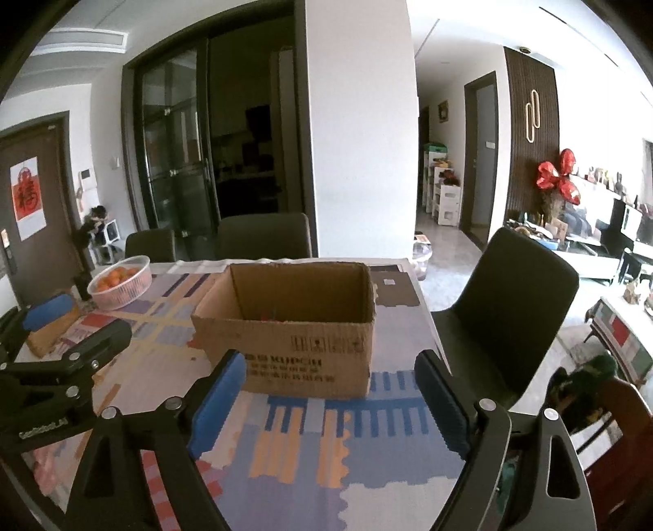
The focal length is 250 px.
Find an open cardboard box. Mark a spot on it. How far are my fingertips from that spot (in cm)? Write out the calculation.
Where the fingertips would meet: pixel (332, 350), depth ≈ 12.9 cm
Open cardboard box: pixel (285, 339), depth ≈ 28.1 cm
Ahead = object depth - fingertip depth = 28.1 - 12.9 = 15.2 cm
Right of the fingertips ≈ -5.3 cm
Down from the fingertips ≈ 3.0 cm
Distance = √(ahead² + right² + down²) = √(15.2² + (-5.3)² + 3.0²) = 16.4 cm
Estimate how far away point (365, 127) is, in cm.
118.6
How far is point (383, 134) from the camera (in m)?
1.198
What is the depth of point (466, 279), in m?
2.040
